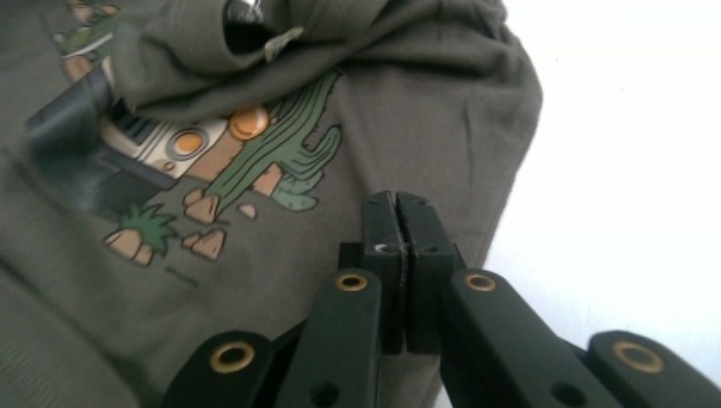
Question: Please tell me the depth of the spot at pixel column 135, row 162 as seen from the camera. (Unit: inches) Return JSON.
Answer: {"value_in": 5.1}

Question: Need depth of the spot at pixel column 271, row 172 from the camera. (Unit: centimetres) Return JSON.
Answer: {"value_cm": 11.8}

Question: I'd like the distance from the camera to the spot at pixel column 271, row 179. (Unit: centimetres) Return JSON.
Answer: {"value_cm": 11.6}

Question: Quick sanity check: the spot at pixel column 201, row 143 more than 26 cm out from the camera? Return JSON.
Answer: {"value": false}

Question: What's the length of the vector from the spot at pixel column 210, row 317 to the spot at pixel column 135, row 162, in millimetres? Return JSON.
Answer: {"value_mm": 71}

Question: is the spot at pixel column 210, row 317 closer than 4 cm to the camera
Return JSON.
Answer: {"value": false}

